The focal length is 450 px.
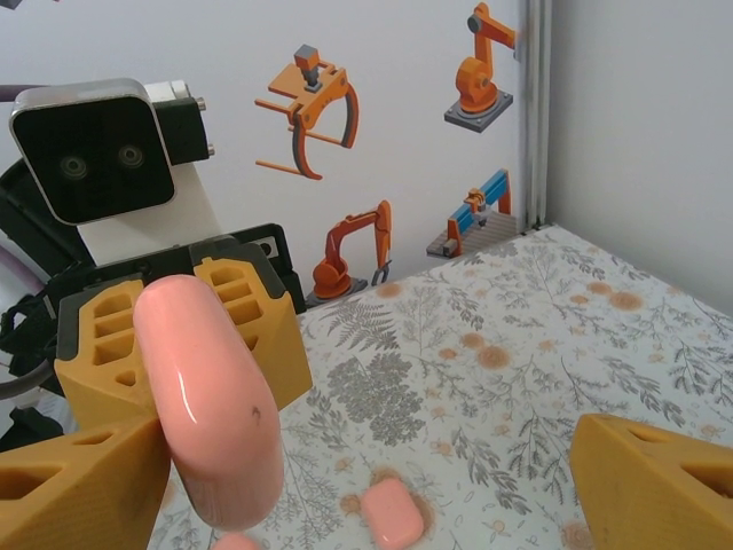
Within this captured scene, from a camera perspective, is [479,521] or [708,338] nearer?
[479,521]

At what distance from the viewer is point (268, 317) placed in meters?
0.139

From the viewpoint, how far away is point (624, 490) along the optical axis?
77 mm

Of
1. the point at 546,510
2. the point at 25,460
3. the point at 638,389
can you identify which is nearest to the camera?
the point at 25,460

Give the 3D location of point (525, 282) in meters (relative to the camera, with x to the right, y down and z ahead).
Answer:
(0.234, 0.013, 0.671)

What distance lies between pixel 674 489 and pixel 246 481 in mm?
72

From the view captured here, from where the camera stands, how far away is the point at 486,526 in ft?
1.263

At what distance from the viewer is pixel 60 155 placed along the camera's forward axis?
0.145 m

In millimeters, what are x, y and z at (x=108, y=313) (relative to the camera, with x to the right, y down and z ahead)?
(-85, 13, 147)

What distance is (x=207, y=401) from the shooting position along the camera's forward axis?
84mm

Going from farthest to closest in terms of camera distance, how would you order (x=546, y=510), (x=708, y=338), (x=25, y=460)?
(x=708, y=338), (x=546, y=510), (x=25, y=460)

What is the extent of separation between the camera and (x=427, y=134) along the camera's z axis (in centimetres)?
73.0

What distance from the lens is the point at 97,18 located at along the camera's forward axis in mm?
526

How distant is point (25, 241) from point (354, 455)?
0.353 meters

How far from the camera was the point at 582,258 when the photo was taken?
69.5 centimetres

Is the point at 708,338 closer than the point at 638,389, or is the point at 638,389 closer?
the point at 638,389

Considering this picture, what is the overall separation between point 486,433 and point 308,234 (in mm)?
421

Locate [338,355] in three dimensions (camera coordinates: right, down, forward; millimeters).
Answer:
(-39, 110, 610)

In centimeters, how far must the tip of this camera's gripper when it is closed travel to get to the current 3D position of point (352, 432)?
42.8

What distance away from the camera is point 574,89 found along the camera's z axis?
72.5 cm

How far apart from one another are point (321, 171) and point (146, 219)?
0.538 meters

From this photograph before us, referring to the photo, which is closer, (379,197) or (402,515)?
(402,515)

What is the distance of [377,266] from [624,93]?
0.460 meters

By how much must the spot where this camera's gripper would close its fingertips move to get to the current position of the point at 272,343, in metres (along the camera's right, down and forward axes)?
(-0.029, -0.014, 0.040)

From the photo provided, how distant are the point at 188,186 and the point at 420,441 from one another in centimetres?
37.9

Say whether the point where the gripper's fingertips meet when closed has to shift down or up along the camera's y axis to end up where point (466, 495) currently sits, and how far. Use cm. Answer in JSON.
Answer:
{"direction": "down", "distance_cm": 16.9}

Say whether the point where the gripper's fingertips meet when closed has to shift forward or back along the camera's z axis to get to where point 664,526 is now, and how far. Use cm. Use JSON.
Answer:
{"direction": "back", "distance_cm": 2.7}
